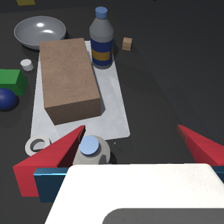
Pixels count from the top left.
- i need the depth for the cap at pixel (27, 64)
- 50.8 cm
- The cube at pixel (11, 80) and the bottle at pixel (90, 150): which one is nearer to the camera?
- the bottle
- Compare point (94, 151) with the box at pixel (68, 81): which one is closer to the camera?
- point (94, 151)
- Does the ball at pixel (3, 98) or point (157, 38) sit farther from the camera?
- point (157, 38)
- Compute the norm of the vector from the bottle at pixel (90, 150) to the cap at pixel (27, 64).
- 39.3 cm
